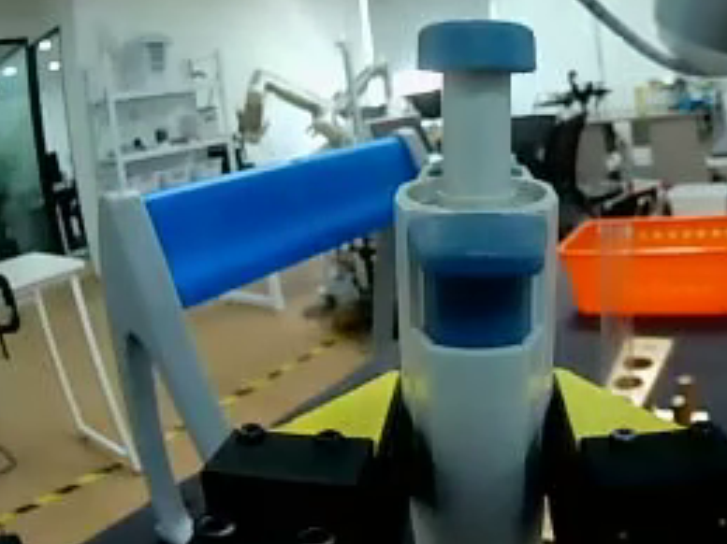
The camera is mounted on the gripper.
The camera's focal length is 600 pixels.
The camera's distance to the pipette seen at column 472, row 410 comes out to 0.1 metres.
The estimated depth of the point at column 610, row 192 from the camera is 2.7 metres.
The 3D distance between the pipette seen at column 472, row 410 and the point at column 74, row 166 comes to 5.4 metres.
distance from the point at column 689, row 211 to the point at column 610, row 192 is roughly 1.2 metres
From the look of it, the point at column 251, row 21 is 5.4 metres from the camera.
